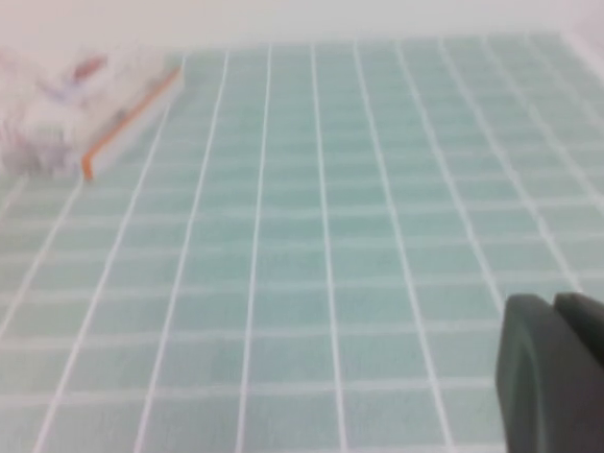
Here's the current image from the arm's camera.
**Check whether the point at <165, 380> lies at a greater depth than the point at <182, 5>.**
No

**What's the depth of the point at <505, 51> in this frame, in cm? Digits only.**
69.3

**The point at <180, 140> — depth, in cm? Digits only.**
55.5

**Of the point at <506, 396> and the point at <85, 192>, which one is farther from the camera?**
point at <85, 192>

**What's the depth of the point at <38, 56> in this frame, in cm? Digits only.**
62.8

